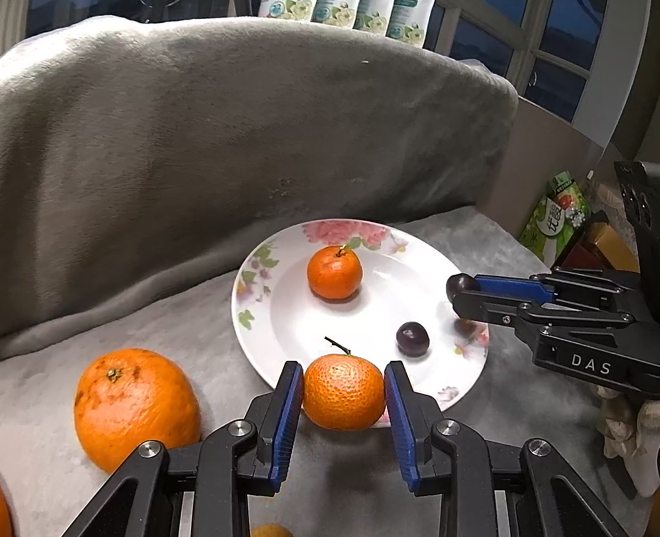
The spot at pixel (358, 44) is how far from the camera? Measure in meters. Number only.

0.181

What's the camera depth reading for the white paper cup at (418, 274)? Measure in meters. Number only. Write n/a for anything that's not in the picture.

n/a

